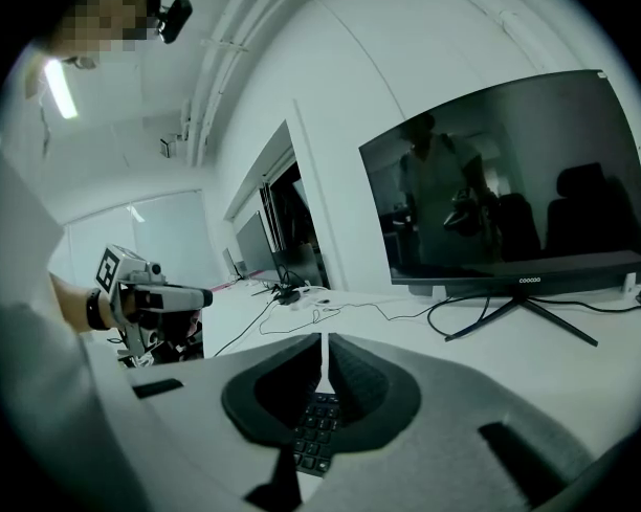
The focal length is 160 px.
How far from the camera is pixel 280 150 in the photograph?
42.77 inches

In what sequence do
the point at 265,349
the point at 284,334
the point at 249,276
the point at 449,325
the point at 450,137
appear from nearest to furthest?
the point at 265,349, the point at 450,137, the point at 449,325, the point at 284,334, the point at 249,276

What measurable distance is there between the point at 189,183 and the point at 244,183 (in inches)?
63.79

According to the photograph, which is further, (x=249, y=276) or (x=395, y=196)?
(x=249, y=276)

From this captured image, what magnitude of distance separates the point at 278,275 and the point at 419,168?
680mm

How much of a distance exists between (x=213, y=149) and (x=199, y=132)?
759mm

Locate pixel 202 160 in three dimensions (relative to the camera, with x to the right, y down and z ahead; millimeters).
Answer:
(-2033, -1630, 2108)

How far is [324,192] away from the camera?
742mm

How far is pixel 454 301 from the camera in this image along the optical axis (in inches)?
13.43

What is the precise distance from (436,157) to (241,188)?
182.8 centimetres

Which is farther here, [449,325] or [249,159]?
[249,159]

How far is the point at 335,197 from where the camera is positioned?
0.70 m

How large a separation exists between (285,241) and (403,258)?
4.390ft

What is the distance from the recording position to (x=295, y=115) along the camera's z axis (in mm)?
711

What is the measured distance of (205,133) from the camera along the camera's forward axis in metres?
1.53

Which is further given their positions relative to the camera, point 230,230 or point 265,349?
point 230,230

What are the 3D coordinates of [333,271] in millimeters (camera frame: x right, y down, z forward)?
(68, 82, 818)

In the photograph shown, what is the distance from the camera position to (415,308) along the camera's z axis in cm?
41.2

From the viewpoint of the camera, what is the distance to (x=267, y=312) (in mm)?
709

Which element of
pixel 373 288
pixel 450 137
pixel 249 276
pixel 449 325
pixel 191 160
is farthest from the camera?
pixel 191 160

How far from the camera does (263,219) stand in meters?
1.63

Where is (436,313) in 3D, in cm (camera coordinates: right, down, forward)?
(30.9, 15.5, 35.0)

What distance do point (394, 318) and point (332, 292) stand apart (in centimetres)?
37.6
